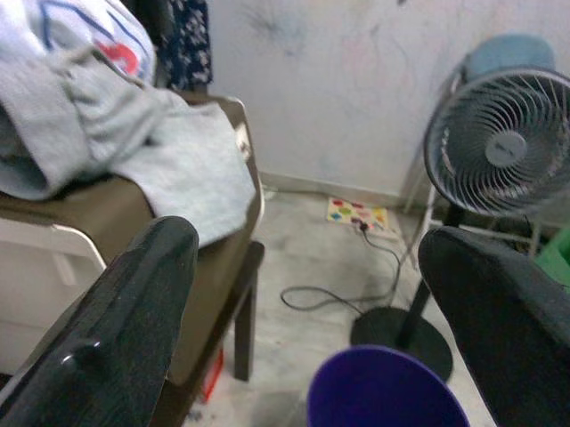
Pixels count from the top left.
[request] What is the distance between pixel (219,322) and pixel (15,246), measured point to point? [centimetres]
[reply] 35.4 centimetres.
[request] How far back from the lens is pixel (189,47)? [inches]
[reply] 48.8 inches.
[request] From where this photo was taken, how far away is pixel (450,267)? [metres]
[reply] 0.090 metres.
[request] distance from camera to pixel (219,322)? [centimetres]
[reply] 57.9 centimetres.
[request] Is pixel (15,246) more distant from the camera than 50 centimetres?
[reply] No.
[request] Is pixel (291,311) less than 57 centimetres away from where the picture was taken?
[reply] No.
